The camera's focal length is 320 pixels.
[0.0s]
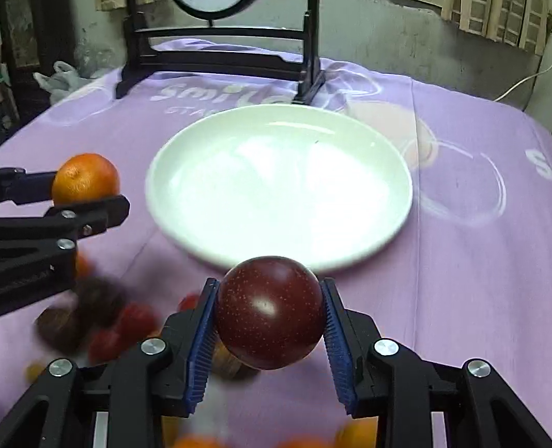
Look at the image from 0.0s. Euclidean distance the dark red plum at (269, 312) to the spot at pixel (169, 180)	0.25 meters
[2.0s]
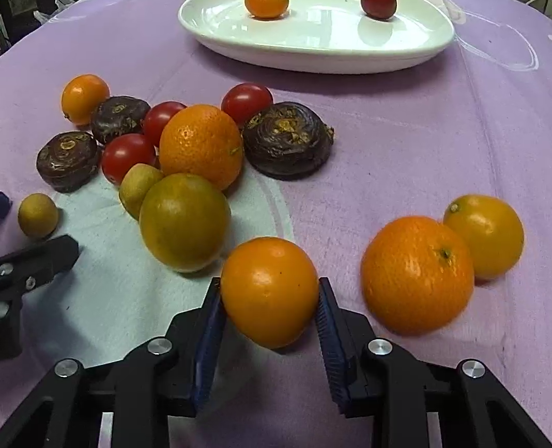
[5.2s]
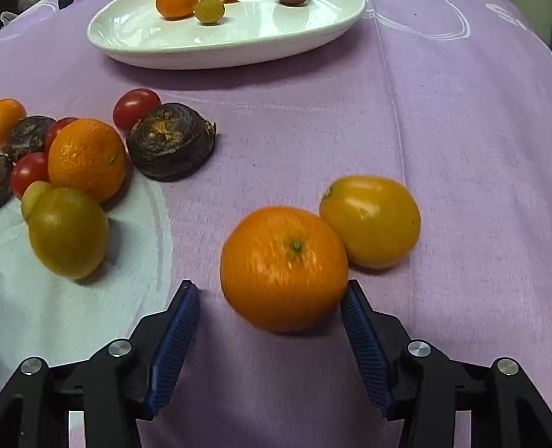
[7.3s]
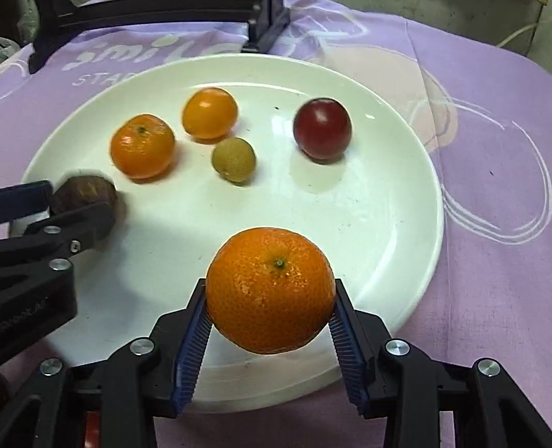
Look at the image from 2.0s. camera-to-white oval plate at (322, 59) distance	0.18 meters
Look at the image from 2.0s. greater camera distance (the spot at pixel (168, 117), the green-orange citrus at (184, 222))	the spot at pixel (168, 117)
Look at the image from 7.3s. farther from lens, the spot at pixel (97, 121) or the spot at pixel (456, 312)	the spot at pixel (97, 121)
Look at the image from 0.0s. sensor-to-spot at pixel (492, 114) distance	0.43 meters
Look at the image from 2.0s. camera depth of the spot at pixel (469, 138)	0.18 meters
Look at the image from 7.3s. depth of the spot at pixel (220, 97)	0.20 meters
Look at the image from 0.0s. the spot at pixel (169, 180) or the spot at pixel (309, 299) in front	the spot at pixel (309, 299)
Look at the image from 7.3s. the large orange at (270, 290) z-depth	0.09 meters
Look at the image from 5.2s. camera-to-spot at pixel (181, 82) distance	0.20 meters
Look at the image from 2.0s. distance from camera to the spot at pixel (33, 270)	0.11 meters
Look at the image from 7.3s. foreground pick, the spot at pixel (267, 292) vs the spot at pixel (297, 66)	the spot at pixel (267, 292)
